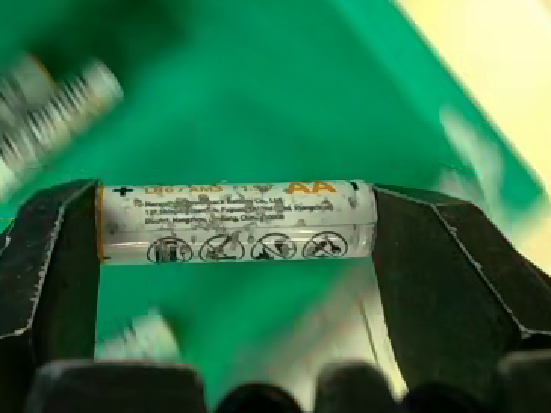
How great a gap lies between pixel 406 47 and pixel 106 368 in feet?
0.276

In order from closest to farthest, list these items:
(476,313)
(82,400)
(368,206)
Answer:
1. (82,400)
2. (476,313)
3. (368,206)

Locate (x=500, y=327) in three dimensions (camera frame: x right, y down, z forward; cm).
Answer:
(2.4, 1.3, 7.0)

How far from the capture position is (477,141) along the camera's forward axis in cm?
11.2

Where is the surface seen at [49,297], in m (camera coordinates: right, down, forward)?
(-0.026, 0.010, 0.065)

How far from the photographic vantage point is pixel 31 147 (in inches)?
6.55

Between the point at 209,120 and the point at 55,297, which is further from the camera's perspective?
the point at 209,120

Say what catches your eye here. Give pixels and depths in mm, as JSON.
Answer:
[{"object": "battery", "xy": [236, 224], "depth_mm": 101}]

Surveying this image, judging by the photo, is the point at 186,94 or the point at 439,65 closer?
the point at 439,65

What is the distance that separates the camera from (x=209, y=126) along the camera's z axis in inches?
7.21

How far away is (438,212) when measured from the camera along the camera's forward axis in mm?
85

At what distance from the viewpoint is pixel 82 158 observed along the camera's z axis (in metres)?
0.175

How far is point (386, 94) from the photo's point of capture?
11.6 centimetres

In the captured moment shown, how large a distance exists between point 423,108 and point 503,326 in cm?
5.2

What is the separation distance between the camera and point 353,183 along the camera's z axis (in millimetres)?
114

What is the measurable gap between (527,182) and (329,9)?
1.89 inches

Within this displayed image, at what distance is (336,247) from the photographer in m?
0.108

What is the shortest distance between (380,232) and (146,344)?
8.2cm
